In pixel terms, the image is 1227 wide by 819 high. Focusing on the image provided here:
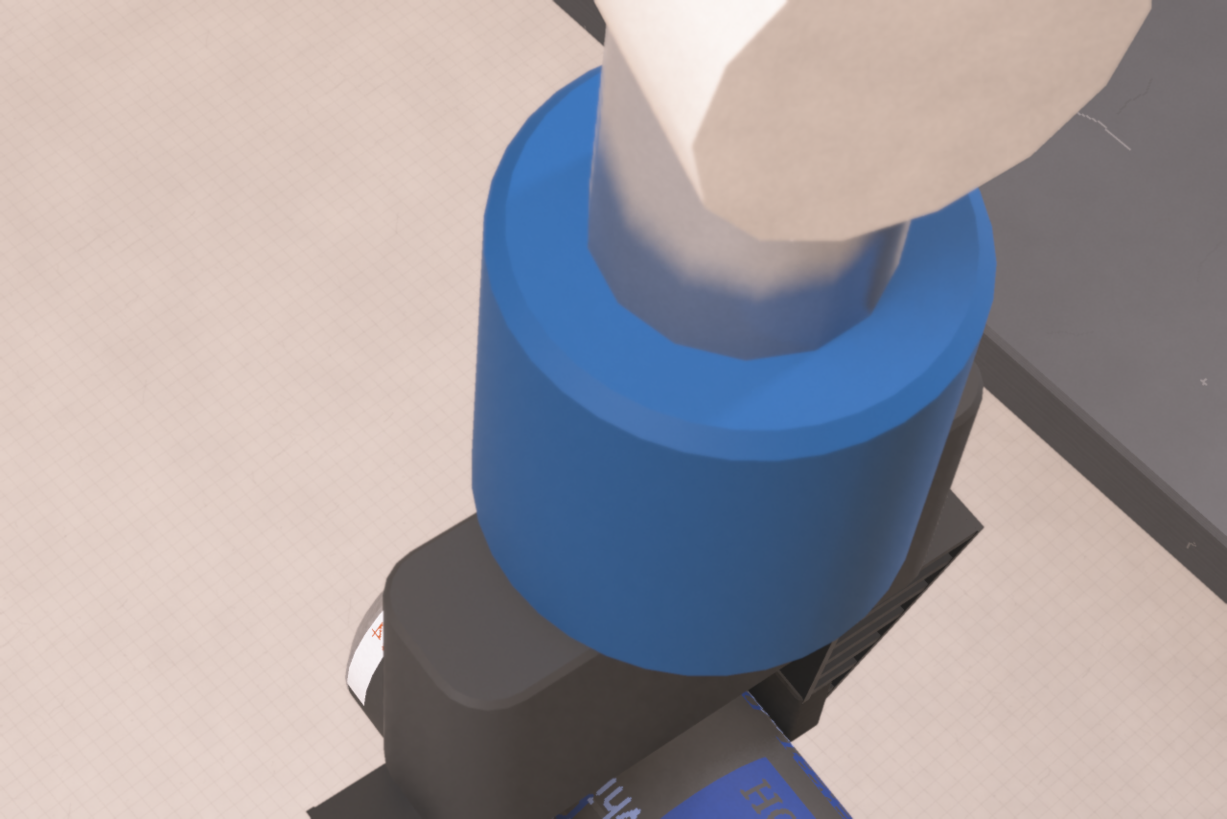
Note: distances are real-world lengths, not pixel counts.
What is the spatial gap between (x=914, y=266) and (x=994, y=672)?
4.698 ft

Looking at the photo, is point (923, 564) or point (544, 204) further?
point (923, 564)

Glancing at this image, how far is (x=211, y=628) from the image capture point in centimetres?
176.5

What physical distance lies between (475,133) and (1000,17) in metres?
1.72

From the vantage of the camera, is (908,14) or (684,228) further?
(684,228)

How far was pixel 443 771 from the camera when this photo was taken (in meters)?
0.44

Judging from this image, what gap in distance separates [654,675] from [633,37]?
0.17m

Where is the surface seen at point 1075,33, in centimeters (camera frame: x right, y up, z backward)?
(5.3, 4.3, -30.6)

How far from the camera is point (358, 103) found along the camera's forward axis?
200.9cm

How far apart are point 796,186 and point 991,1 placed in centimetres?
3.2

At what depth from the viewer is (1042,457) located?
1.87 meters

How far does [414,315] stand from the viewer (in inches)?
75.08

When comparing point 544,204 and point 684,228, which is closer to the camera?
point 684,228

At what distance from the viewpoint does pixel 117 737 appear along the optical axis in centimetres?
171.9

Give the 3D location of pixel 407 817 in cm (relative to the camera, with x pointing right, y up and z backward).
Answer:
(-3.7, -7.3, -47.2)

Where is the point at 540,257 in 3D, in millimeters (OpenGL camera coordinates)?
(-10, 21, -369)

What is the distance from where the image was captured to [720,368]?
14.24 inches

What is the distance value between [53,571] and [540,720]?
55.40 inches

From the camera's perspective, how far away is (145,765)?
171.0 centimetres

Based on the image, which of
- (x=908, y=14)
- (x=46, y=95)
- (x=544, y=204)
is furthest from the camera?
(x=46, y=95)

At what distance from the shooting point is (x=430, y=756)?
43.8 centimetres

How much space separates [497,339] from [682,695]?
0.356 feet

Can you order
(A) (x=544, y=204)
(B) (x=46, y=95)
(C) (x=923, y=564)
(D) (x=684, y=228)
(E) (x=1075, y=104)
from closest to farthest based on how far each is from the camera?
1. (E) (x=1075, y=104)
2. (D) (x=684, y=228)
3. (A) (x=544, y=204)
4. (C) (x=923, y=564)
5. (B) (x=46, y=95)
